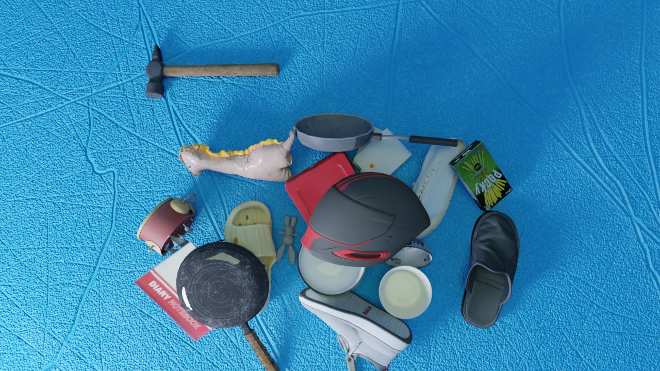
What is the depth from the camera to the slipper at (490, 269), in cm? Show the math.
Edge pixels: (498, 211), (482, 328)
Physical size across the view ≈ 26.0 cm
Apparent size = sqrt((498 - 482)^2 + (328 - 211)^2) = 118 px
Focal length ≈ 470 px
Depth = focal length * physical size / apparent size = 470 * 26.0 / 118 = 103.6 cm
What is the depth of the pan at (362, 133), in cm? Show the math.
Edge pixels: (298, 140), (460, 140)
Physical size across the view ≈ 35.4 cm
Apparent size = 460 - 298 = 162 px
Depth = focal length * physical size / apparent size = 470 * 35.4 / 162 = 102.7 cm
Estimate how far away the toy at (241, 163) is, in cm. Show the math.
Edge pixels: (178, 158), (293, 141)
Physical size across the view ≈ 26.4 cm
Apparent size = sqrt((293 - 178)^2 + (158 - 141)^2) = 116 px
Depth = focal length * physical size / apparent size = 470 * 26.4 / 116 = 107.0 cm
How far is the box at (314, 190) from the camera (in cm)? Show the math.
Edge pixels: (294, 204), (353, 166)
Physical size across the view ≈ 15.7 cm
Apparent size = sqrt((353 - 294)^2 + (204 - 166)^2) = 70 px
Depth = focal length * physical size / apparent size = 470 * 15.7 / 70 = 105.4 cm
